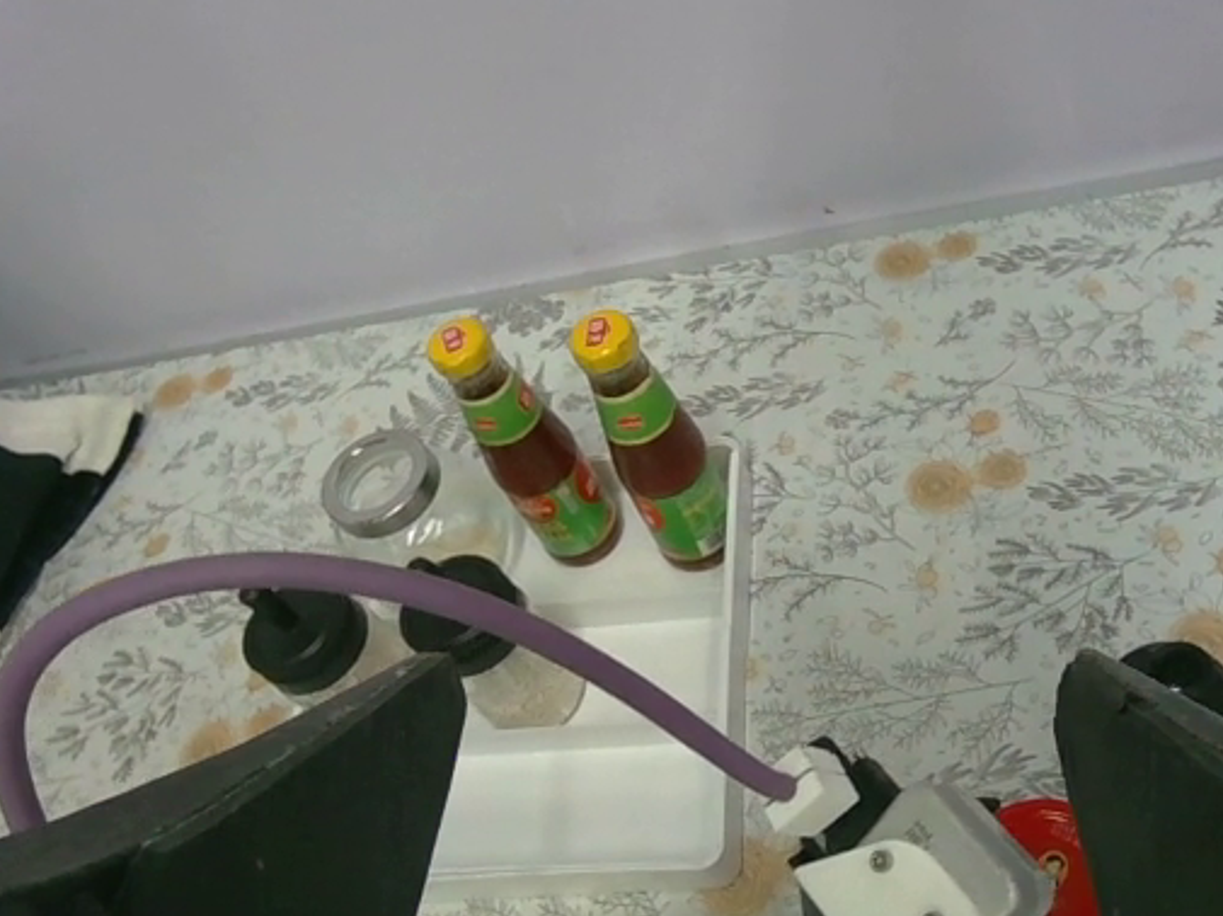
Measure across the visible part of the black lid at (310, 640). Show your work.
True size ≈ 6.6 cm
Edge pixels: (243, 640), (366, 640)
Size in the image = 366 − 243 = 123 px
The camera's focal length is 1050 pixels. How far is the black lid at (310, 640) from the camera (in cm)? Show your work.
Distance from the camera = focal length × true size / size in the image = 1050 × 6.6 / 123 = 56.3 cm
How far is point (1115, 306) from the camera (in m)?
0.695
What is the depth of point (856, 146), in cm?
75.5
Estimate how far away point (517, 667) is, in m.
0.559
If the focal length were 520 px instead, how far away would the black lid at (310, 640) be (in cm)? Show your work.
Distance from the camera = focal length × true size / size in the image = 520 × 6.6 / 123 = 27.9 cm
